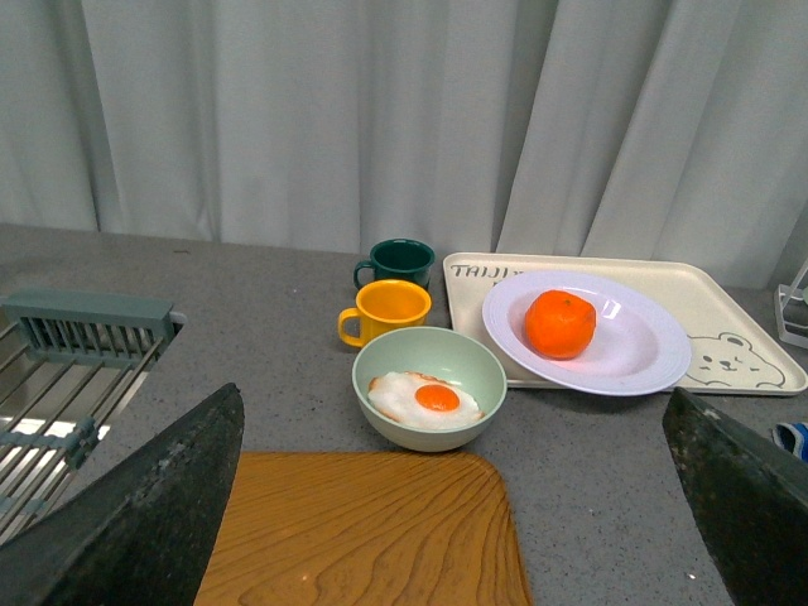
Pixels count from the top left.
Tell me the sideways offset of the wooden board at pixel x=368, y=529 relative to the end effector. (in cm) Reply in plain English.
The left/right displacement of the wooden board at pixel x=368, y=529 relative to the tool tip is 3.5 centimetres to the left.

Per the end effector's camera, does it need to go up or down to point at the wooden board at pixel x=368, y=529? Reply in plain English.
In my own camera frame, to point at the wooden board at pixel x=368, y=529 I have to go down.

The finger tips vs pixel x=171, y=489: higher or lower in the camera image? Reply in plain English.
In the camera image, the finger tips appear higher than pixel x=171, y=489.

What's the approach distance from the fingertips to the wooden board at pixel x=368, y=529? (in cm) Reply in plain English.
The forward offset of the wooden board at pixel x=368, y=529 from the gripper's fingertips along the gripper's axis is 15.4 centimetres.

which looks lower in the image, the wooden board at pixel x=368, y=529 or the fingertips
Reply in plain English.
The wooden board at pixel x=368, y=529 is lower in the image.

